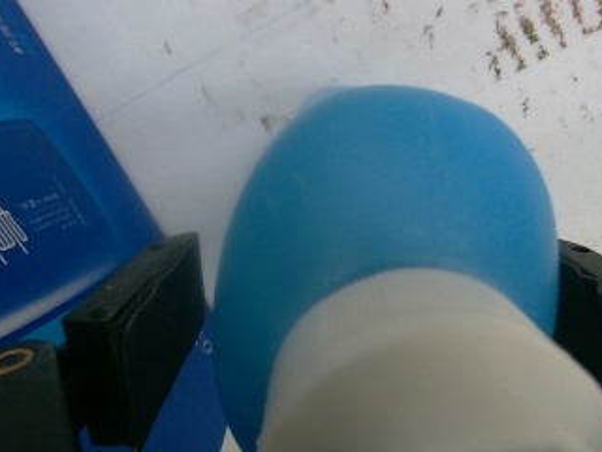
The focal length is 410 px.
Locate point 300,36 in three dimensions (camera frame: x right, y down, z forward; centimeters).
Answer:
(0.0, -9.1, 19.6)

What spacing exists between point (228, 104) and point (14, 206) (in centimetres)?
10.6

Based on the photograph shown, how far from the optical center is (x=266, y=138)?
21.0 cm

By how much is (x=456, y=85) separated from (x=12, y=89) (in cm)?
19.3

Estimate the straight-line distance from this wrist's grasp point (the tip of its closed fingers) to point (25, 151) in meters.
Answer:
0.124

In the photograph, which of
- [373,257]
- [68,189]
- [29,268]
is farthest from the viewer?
[68,189]

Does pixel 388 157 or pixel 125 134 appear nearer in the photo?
pixel 388 157

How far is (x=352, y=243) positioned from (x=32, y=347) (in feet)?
0.177

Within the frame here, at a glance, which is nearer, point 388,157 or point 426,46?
point 388,157

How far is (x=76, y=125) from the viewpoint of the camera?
191 mm

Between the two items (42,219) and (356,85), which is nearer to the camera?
(42,219)

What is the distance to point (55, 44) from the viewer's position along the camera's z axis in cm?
19.9

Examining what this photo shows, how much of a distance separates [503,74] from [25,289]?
0.219 metres

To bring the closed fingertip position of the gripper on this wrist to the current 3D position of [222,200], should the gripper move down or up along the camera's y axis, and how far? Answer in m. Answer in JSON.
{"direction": "up", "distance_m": 0.021}

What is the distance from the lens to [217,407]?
0.640 feet

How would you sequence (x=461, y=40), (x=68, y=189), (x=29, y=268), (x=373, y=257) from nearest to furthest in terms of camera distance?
(x=373, y=257) → (x=29, y=268) → (x=68, y=189) → (x=461, y=40)

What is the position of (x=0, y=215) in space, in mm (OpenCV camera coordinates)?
(-91, -3, 128)

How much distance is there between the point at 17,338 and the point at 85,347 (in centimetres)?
6.4

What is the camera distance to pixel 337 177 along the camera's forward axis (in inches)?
2.84

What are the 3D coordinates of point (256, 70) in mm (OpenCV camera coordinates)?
(-21, -76, 201)

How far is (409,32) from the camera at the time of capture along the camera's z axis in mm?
194

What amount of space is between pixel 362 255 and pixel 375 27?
164 millimetres

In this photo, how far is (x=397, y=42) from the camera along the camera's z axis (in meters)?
0.196

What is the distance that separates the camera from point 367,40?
0.196 m

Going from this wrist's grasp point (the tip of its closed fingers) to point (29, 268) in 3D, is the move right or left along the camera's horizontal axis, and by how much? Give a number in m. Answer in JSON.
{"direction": "left", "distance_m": 0.098}

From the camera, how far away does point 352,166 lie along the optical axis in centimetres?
7.2

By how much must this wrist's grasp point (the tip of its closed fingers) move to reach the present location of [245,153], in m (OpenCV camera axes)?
(-0.043, -0.045, 0.100)
